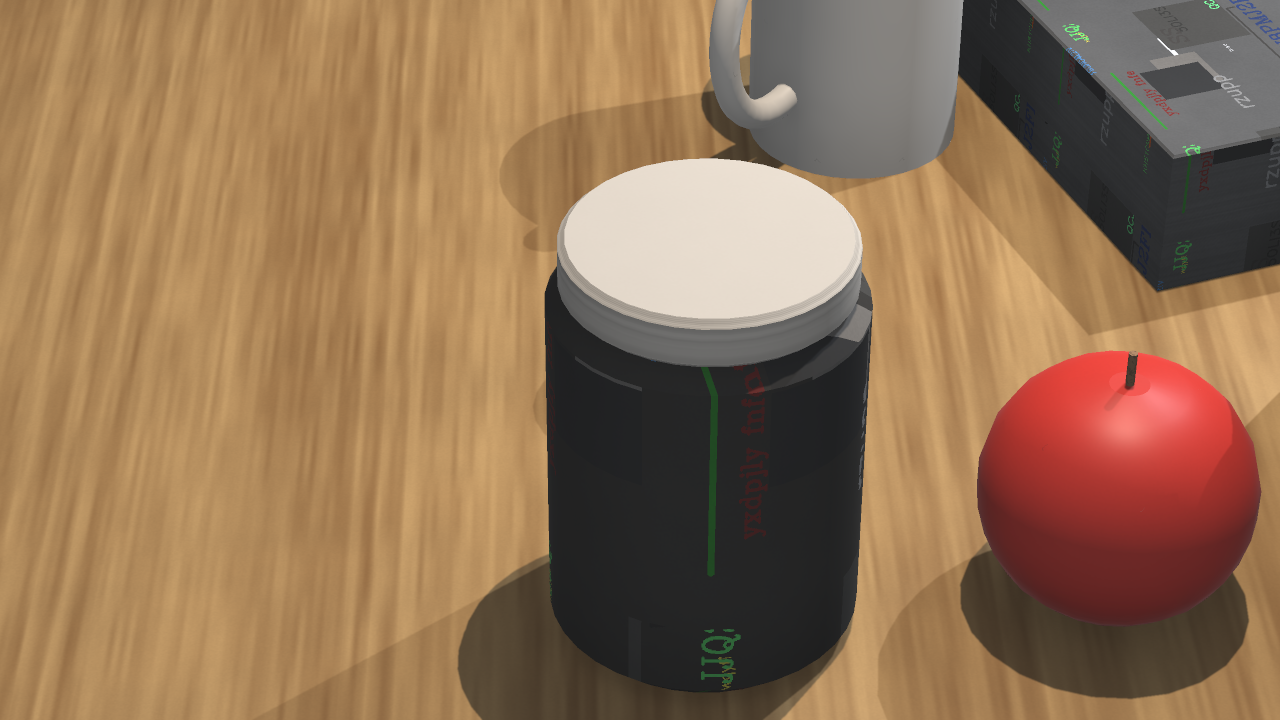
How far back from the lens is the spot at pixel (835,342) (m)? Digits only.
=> 0.792
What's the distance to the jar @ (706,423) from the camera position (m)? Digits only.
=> 0.783
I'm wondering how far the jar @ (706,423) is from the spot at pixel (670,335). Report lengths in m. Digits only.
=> 0.026
